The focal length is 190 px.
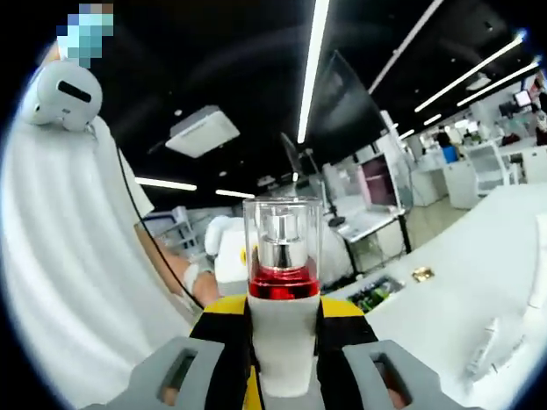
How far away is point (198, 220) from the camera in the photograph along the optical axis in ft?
15.96

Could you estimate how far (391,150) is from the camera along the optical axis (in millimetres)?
3603

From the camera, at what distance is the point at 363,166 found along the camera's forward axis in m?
0.81

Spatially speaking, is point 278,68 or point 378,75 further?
point 378,75

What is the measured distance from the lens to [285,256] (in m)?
0.09

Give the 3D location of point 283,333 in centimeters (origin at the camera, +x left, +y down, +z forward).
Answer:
(-0.4, 7.3, 8.8)

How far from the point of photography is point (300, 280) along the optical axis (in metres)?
0.09

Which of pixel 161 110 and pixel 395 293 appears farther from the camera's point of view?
pixel 161 110

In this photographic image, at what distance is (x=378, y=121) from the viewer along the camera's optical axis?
1.574 feet

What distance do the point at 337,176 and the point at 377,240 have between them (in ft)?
9.54

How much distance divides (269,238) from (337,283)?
191.2 centimetres

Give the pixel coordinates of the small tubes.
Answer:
(484, 350)

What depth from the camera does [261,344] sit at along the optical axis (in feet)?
0.30

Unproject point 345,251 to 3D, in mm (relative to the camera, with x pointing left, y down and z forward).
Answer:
(-720, 467, 1728)

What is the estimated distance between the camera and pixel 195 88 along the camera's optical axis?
77.51 inches

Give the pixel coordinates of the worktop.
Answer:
[449, 316]

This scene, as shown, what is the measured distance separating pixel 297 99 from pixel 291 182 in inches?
105.41

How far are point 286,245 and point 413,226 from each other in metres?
3.05

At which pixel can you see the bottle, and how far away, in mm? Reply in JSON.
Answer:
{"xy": [281, 334], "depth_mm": 88}

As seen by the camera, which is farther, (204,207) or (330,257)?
(204,207)
